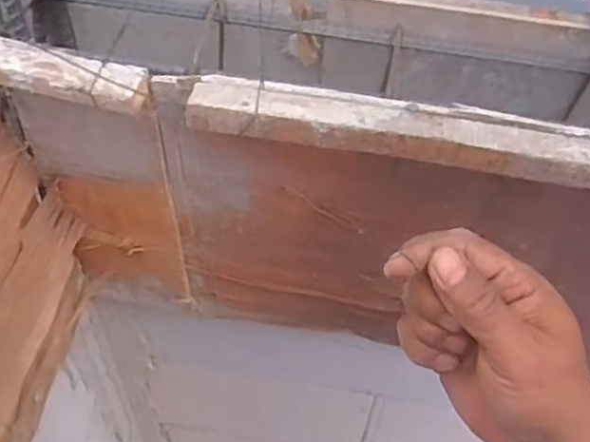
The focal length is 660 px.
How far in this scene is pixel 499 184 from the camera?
509 mm

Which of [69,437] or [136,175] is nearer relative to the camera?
[136,175]

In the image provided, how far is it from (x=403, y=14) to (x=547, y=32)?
4.53 inches

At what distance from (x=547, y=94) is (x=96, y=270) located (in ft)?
1.501

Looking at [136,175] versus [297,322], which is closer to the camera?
[136,175]

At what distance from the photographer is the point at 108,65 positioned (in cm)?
47.0

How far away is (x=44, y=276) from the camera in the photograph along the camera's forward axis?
0.573 m

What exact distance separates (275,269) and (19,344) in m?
0.227

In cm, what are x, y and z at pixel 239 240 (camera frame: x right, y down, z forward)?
(-4.9, 1.8, 60.1)

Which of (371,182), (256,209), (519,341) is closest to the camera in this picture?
(519,341)

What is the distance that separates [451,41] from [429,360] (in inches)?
10.97

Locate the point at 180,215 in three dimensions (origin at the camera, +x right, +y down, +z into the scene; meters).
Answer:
(-0.099, -0.004, 0.584)

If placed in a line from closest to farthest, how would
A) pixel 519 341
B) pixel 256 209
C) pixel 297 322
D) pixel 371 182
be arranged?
1. pixel 519 341
2. pixel 371 182
3. pixel 256 209
4. pixel 297 322

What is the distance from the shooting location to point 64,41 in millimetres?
611

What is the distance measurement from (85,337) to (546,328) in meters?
0.558

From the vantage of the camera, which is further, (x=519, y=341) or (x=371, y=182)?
(x=371, y=182)

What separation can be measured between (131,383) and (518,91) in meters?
0.625

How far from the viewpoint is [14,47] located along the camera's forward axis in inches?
18.81

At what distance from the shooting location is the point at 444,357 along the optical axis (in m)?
0.359

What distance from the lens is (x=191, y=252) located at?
0.628m

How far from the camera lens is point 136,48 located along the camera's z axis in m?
0.618

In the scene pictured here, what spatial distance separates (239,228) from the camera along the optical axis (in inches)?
23.08

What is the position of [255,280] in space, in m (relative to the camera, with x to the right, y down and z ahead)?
(-0.038, 0.059, 0.648)
